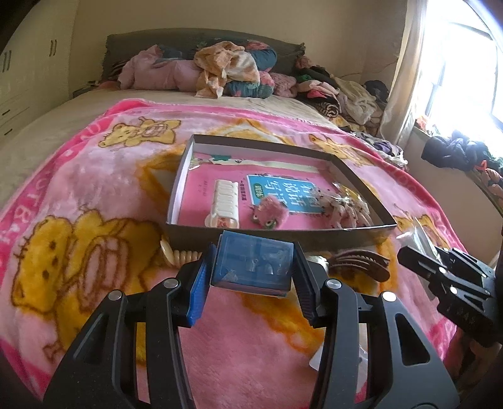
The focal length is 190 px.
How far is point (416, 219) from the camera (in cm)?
33.3
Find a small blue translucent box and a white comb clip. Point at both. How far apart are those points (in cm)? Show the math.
Small blue translucent box: pixel (253, 262), depth: about 9.7 cm
White comb clip: pixel (224, 206), depth: about 18.7 cm
Difference in the image plane: about 3.8 cm
Depth difference = 18.7 - 9.7 = 9.0 cm
Total distance = sqrt(difference in the image plane^2 + depth difference^2) = sqrt(3.8^2 + 9.0^2) = 9.8 cm
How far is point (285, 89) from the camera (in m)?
1.469
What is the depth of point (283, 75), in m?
1.506
